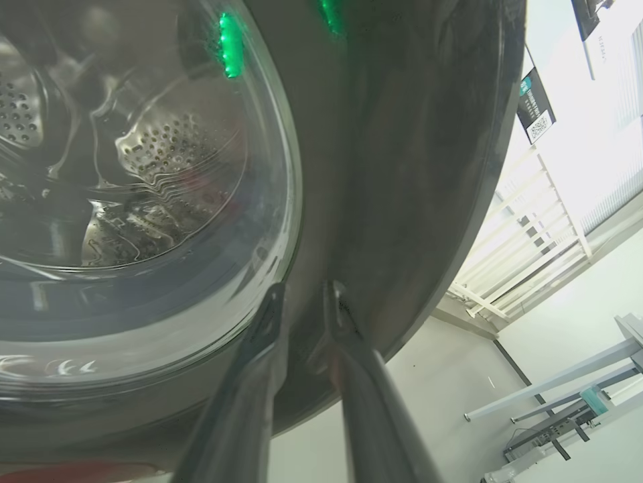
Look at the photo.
Prompt: Is point column 543, row 357 nearer the camera than point column 581, row 147, or is it the reverse? Answer in JSON.
Response: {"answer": "point column 581, row 147"}

Prompt: Is distance camera to point column 585, row 303 smaller than 10 feet? Answer in JSON.
Response: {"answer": true}

Prompt: Point column 606, row 220 vs point column 630, row 73, which is nearer the lens? Answer in JSON.
Response: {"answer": "point column 630, row 73"}

Prompt: how far point column 581, row 147 from point column 585, row 303
Answer in feet. Answer in JSON.
Response: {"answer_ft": 3.7}

Prompt: Need depth of point column 557, row 333 from the camera. Answer in feet. Answer in JSON.
Response: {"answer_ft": 7.3}

Prompt: From this vantage point, how far off is point column 491, row 295, in feet? Answer in JSON.
Response: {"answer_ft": 8.1}

Prompt: Length of the straight line joining point column 491, row 295 and point column 630, row 73, in feet? Answer in JSON.
Response: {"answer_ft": 5.1}

